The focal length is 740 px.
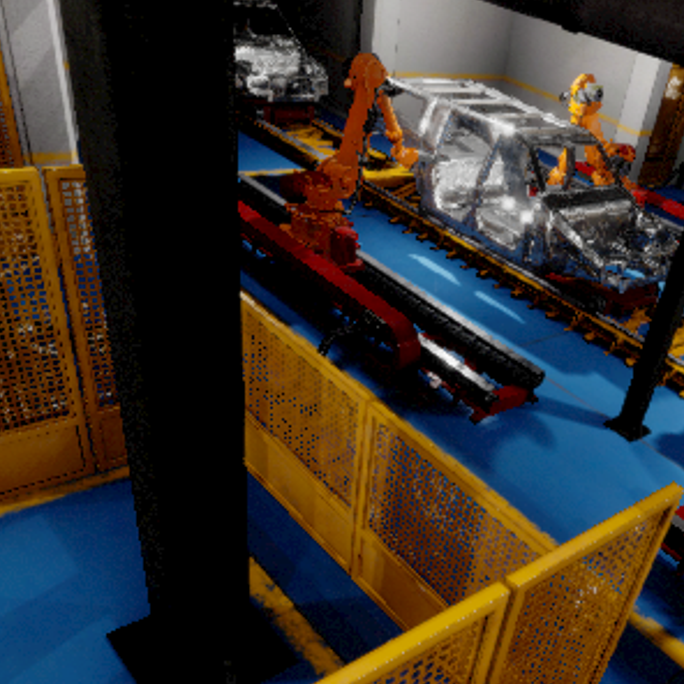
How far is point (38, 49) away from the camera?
341 inches

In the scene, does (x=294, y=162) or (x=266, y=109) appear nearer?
(x=294, y=162)

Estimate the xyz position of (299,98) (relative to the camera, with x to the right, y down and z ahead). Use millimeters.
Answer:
(-553, -4146, 14781)

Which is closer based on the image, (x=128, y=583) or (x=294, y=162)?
(x=128, y=583)

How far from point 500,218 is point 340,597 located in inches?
286

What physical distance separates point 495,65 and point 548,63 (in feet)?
4.26

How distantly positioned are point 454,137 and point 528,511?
753cm

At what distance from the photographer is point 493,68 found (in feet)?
56.1

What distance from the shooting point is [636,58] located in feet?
46.6

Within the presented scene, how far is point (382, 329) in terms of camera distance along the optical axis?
24.5ft

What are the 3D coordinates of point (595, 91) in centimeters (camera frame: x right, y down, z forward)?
(381, -359, 1131)

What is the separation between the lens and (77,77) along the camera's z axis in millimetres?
3059

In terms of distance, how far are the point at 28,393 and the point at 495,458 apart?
3678 mm

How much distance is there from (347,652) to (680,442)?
4.32m

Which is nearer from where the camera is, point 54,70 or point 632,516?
point 632,516

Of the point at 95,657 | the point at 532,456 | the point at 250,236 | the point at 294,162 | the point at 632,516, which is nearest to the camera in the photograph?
the point at 632,516

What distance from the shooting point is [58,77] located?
8847 mm

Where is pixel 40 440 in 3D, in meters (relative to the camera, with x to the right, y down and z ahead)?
(-2.08, 0.77, 5.76)

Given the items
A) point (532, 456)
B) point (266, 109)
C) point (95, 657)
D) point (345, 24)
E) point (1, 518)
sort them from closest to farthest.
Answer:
1. point (95, 657)
2. point (1, 518)
3. point (532, 456)
4. point (266, 109)
5. point (345, 24)

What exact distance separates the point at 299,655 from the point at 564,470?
3.13m

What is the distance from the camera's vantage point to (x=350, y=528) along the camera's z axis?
16.5 ft

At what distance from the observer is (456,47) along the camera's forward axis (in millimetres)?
16341

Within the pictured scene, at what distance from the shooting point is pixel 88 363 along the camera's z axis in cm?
573
